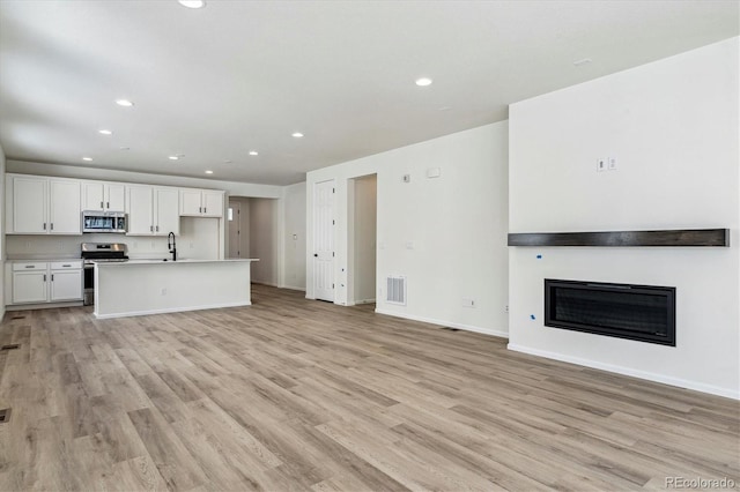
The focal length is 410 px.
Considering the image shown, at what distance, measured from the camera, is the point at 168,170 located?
8562 mm

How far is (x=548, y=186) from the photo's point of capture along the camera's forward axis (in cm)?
422

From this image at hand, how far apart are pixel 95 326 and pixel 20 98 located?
10.2 ft

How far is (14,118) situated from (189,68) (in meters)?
3.08

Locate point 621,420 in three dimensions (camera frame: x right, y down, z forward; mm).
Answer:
(1664, 1159, 2705)

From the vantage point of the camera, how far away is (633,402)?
3010 mm

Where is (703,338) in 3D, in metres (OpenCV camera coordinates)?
(2.62, 0.73, 3.21)

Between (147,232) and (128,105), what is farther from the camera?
(147,232)

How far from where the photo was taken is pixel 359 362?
4.09 meters

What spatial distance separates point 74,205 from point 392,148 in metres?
6.10

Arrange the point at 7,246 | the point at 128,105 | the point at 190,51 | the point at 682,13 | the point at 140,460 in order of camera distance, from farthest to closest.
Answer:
the point at 7,246, the point at 128,105, the point at 190,51, the point at 682,13, the point at 140,460

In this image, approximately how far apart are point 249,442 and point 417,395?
1.33 metres

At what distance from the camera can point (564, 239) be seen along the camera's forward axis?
3.93 metres

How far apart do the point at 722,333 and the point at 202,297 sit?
7.07m

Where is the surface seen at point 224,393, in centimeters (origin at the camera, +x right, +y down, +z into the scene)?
(-115, 117, 324)

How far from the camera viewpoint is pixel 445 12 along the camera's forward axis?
2.69 meters

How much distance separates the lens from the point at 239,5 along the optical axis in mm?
2594

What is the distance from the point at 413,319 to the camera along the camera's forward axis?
6348 mm

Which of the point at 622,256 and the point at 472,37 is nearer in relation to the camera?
the point at 472,37

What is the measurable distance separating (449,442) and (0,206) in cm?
753

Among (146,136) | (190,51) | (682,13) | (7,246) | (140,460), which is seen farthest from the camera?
(7,246)

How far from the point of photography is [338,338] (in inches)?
200

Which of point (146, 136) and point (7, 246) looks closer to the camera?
point (146, 136)
